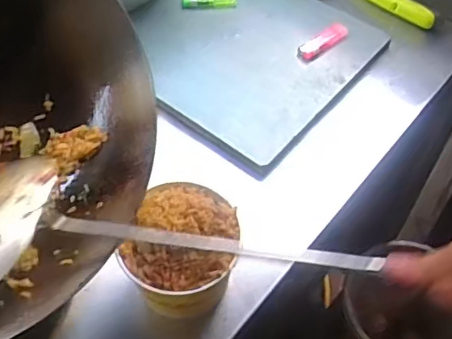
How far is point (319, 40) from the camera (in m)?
0.78
